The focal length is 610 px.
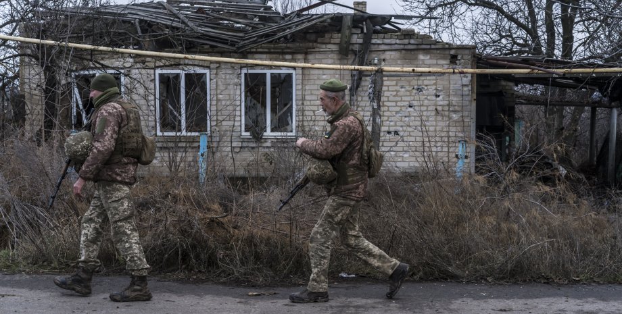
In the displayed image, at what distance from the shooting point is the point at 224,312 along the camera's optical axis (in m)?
4.63

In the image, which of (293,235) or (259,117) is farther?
(259,117)

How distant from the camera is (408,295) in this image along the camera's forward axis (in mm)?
5141

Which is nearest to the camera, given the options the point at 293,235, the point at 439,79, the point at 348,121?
the point at 348,121

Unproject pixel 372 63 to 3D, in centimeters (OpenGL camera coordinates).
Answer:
(122, 184, -1200)

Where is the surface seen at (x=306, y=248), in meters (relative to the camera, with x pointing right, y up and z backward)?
(-0.04, -0.86, -5.73)

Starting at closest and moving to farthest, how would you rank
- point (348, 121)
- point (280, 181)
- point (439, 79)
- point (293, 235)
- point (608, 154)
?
point (348, 121)
point (293, 235)
point (280, 181)
point (439, 79)
point (608, 154)

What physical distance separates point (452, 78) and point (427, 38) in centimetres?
92

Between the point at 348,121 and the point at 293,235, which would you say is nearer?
the point at 348,121

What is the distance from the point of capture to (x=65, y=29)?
853 cm

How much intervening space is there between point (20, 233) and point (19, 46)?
3.74 metres

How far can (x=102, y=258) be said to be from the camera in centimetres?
597

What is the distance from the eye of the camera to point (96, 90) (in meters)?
5.05

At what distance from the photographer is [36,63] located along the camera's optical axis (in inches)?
337

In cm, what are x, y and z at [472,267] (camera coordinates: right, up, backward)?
(151, -103, -569)

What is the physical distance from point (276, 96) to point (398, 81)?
2485 millimetres

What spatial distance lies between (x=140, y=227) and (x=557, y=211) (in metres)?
4.49

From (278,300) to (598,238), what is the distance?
340 centimetres

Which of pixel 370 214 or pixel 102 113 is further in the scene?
pixel 370 214

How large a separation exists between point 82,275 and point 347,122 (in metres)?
2.49

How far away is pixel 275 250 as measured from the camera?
5746mm

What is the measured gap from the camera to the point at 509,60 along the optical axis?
11.3 m

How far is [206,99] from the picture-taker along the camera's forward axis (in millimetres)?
11305
